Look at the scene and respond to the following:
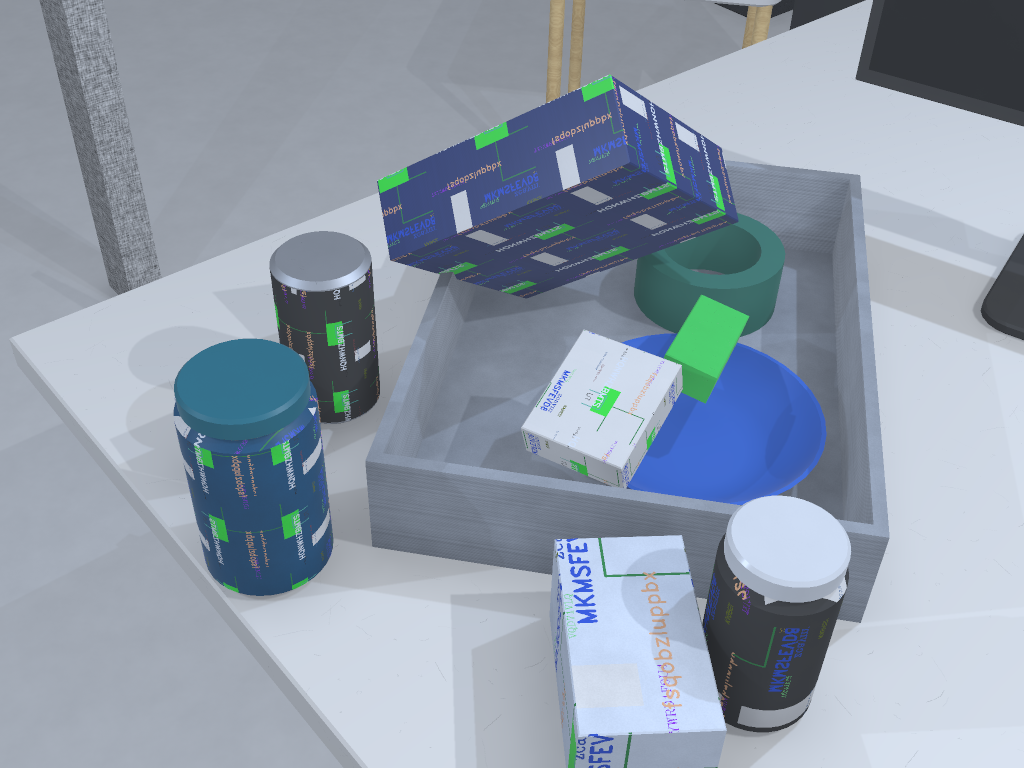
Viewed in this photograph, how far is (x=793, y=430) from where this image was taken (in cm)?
79.7

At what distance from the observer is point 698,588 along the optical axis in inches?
27.84

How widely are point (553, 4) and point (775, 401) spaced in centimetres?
156.0

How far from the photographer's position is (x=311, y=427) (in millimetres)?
647

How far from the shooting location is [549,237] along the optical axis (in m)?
0.802

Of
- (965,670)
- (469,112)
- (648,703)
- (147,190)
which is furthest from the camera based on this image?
(469,112)

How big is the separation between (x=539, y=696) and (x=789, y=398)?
287 millimetres

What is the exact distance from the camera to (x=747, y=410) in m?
0.826

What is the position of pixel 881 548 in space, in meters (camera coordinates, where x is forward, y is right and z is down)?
(0.658, 0.207, 0.092)

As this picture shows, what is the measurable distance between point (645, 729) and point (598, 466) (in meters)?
0.193

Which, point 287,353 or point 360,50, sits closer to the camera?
point 287,353

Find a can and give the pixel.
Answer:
[329, 319]

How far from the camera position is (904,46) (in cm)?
92.1

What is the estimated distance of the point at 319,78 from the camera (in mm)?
2823

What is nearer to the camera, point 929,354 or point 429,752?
point 429,752

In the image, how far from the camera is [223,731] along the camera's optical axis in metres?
1.463

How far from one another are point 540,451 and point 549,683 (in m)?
0.150

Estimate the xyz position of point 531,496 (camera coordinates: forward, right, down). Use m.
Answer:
(0.683, 0.011, 0.065)
